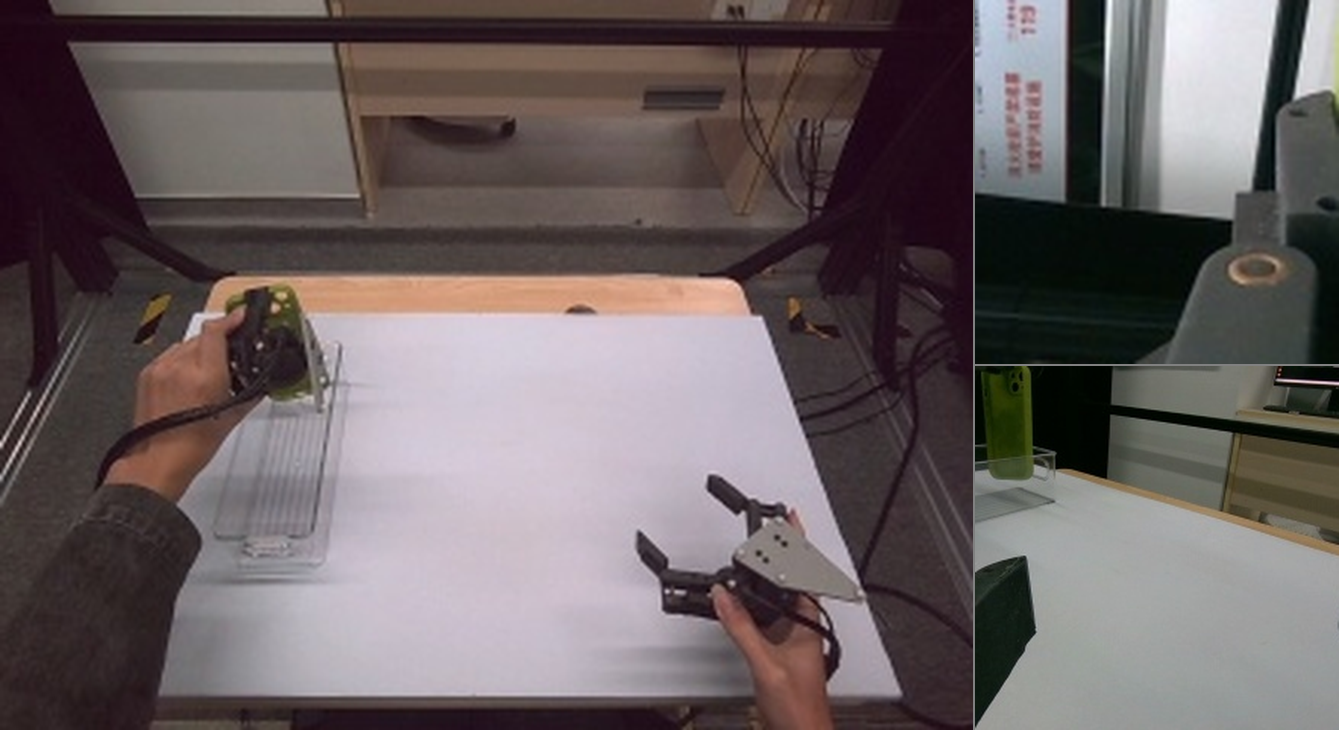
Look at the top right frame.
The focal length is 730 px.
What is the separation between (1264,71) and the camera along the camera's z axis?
1.33m

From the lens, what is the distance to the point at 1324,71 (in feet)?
4.36

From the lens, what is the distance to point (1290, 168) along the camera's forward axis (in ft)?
0.28

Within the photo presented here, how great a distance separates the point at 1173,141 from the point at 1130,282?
286 millimetres

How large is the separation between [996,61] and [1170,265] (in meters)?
0.48

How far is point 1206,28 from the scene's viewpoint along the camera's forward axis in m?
1.30

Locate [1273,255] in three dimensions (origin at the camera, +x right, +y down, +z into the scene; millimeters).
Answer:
(12, 7, 72)

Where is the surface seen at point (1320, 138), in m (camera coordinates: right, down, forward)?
(0.021, -0.006, 0.090)

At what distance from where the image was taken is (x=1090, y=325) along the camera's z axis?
1230 mm

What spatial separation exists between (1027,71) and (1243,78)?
398 millimetres

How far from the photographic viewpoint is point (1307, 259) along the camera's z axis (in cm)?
7.1

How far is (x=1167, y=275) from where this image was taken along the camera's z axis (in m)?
1.31

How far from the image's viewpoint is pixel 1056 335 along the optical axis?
4.064ft

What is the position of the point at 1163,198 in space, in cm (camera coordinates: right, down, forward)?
(2.0, 3.1, 149.6)

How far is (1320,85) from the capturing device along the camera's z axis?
134.4 cm
